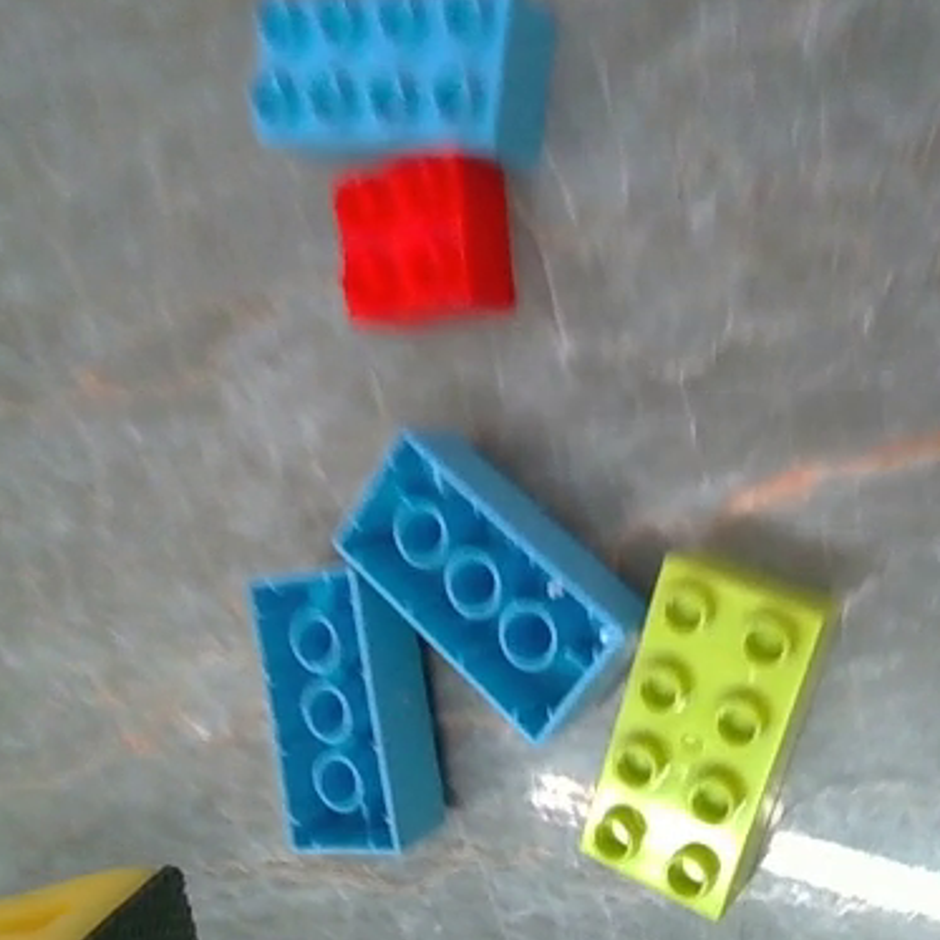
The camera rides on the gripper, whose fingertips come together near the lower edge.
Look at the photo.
my fingertips and the loose bricks: how far apart?
a) 94 mm
b) 53 mm
a
